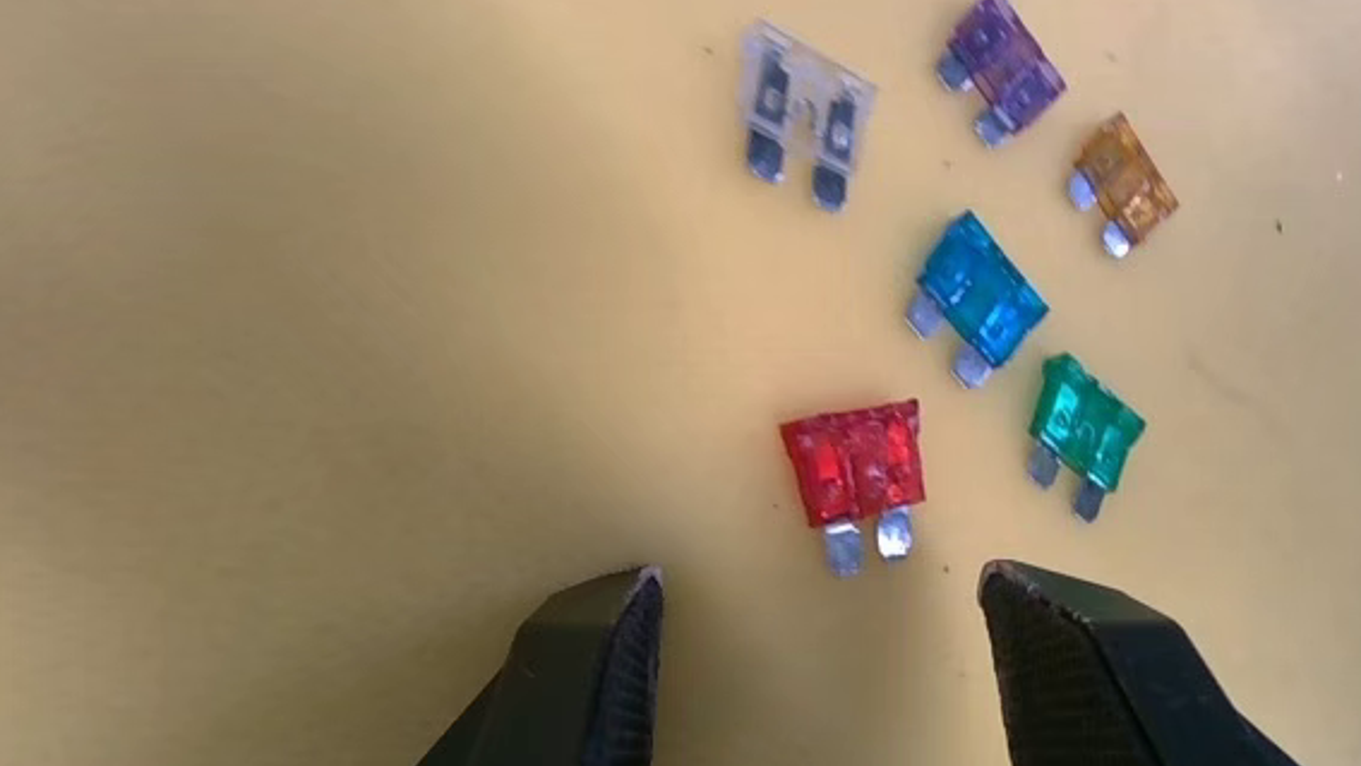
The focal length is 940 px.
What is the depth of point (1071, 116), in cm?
15.1
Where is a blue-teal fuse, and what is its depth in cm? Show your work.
Location: (980, 291)
Endpoints: (928, 255), (1018, 345)
Size in pixels = √((1018 - 928)² + (345 - 255)²) = 127 px
Real size ≈ 1.8 cm
Depth = focal length × real size / size in pixels = 940 × 1.8 / 127 = 13.3 cm
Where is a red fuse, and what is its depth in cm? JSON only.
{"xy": [853, 469], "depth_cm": 11.1}
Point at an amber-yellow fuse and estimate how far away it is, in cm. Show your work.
Location: (1119, 176)
Endpoints: (1087, 140), (1148, 232)
Size in pixels = √((1148 - 1087)² + (232 - 140)²) = 110 px
Real size ≈ 1.8 cm
Depth = focal length × real size / size in pixels = 940 × 1.8 / 110 = 15.4 cm
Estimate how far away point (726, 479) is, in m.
0.11
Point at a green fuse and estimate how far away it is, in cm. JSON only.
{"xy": [1086, 423], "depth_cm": 13.5}
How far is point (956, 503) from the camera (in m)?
0.12
